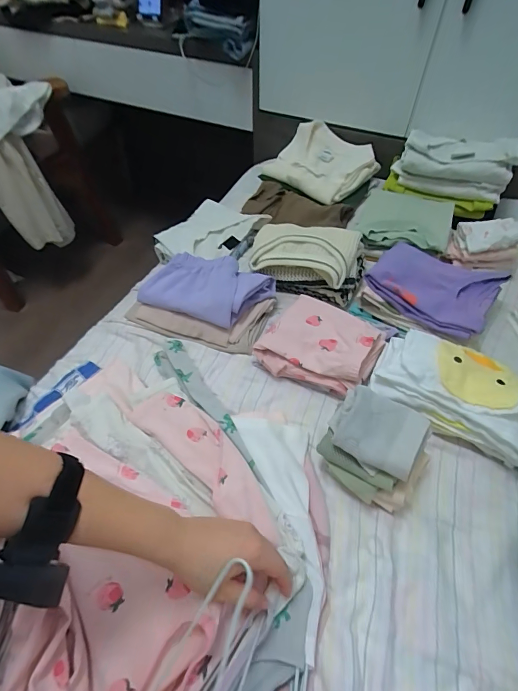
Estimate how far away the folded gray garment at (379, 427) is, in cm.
45.2
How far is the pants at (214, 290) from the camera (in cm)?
67.6
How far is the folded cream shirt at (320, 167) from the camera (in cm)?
91.6
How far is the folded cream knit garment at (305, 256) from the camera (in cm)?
71.1
